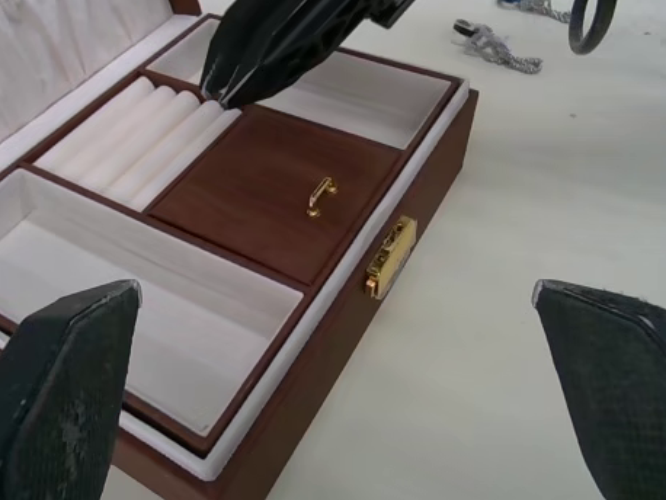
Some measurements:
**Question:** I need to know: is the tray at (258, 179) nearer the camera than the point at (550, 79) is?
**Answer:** Yes.

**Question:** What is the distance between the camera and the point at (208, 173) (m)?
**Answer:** 0.238 meters.

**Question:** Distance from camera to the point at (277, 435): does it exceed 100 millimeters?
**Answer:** Yes.

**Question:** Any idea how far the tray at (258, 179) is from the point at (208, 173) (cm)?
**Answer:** 2.2 centimeters.

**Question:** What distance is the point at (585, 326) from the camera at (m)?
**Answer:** 0.088 meters.

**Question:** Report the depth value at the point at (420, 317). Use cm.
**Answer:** 25.9 centimeters.

